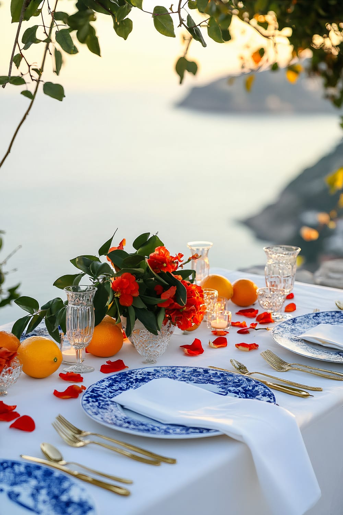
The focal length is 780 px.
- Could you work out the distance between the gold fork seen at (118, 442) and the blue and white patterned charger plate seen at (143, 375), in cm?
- 22.7 centimeters
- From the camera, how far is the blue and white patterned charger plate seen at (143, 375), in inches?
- 52.4 inches
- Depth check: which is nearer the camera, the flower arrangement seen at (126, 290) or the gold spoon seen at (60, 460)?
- The gold spoon
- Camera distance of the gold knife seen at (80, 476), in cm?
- 102.9 centimeters
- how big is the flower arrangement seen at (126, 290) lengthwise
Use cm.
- 33.5 centimeters
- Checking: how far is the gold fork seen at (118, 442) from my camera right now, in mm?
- 1113 millimeters
